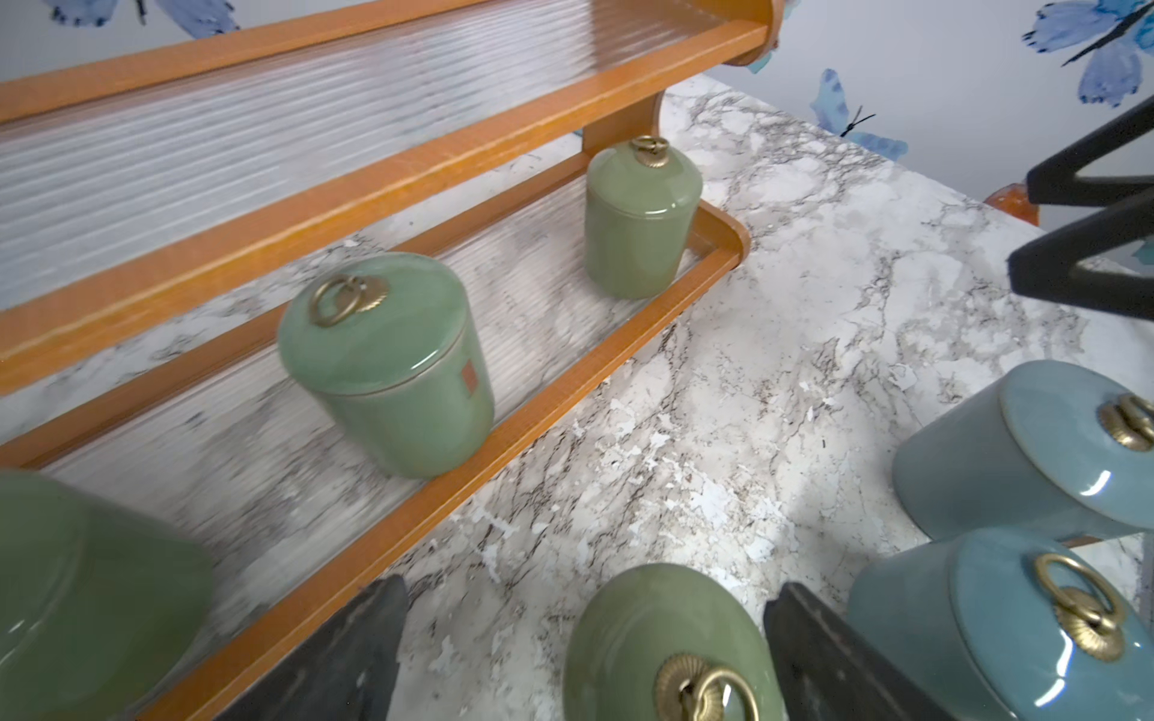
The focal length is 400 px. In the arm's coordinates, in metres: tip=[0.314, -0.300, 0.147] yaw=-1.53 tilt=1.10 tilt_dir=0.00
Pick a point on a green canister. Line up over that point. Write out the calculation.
Green canister: pixel (655, 629)
Spot straight below the gripper: (571, 626)
Gap right in the image ~ 0.029 m
Gap up in the image ~ -0.002 m
Image right, in the arm's axes = (cos(yaw), sin(yaw)) = (cos(-1.53), sin(-1.53)) = (0.041, -0.999)
Image up, in the arm's axes = (-sin(yaw), cos(yaw)) = (0.999, 0.041)
Move = gap right * image right + gap up * image up = 0.029 * (0.041, -0.999) + (-0.002) * (0.999, 0.041) = (-0.001, -0.029) m
Goal = tip + move = (0.314, -0.300) + (-0.001, -0.029) = (0.313, -0.329) m
Distance to move = sqrt((-0.001)**2 + (-0.029)**2) = 0.029 m
Already lined up (within 0.02 m)? 0.029 >= 0.02, so no
